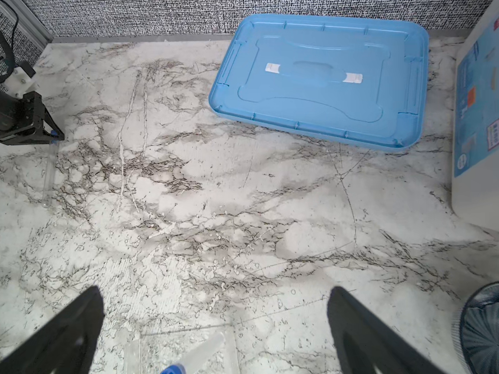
(1) the blue lid at (328, 78) relative to the jaws, all three axes please
(Unit: inches) Reply in plain English.
Solution: About 8.0 inches to the right, 1.4 inches up and 14.4 inches forward.
